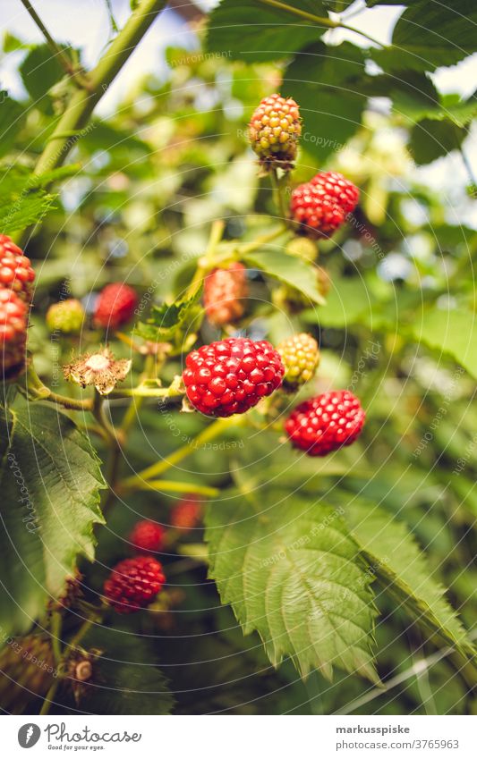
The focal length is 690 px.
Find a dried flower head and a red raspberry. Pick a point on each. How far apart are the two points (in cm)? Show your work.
Dried flower head: pixel (97, 370), depth ≈ 15.5 cm
Red raspberry: pixel (232, 375), depth ≈ 14.5 cm
Offset in the image plane ≈ 3.0 cm
Depth offset = 15.5 - 14.5 = 1.0 cm
Distance = sqrt(offset in the image plane^2 + depth offset^2) = sqrt(3.0^2 + 1.0^2) = 3.2 cm
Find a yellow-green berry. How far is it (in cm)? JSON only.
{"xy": [299, 359], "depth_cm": 17.5}
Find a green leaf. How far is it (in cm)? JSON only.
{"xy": [293, 580], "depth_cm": 17.7}
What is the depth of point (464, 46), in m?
0.182
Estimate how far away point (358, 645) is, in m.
0.166
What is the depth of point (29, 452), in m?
0.157
